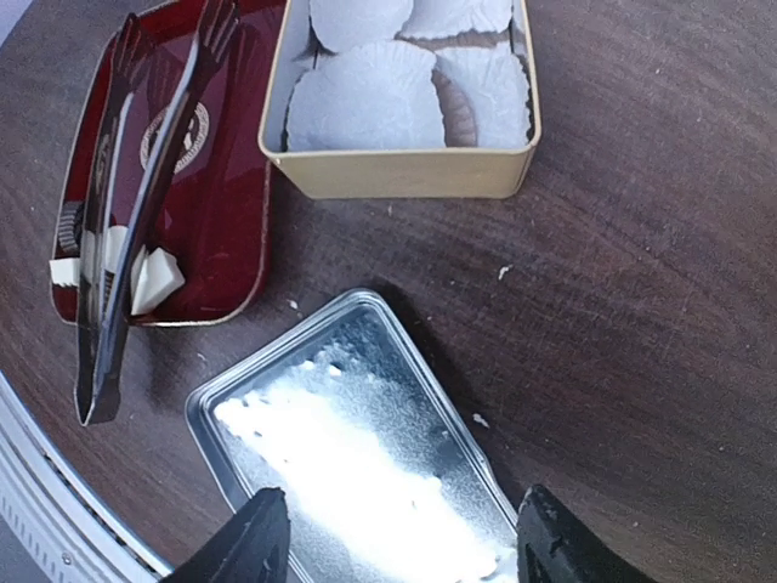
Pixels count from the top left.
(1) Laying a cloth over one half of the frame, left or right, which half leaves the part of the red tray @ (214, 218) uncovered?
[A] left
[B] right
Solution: B
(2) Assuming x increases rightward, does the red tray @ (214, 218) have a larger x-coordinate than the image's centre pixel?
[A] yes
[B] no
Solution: B
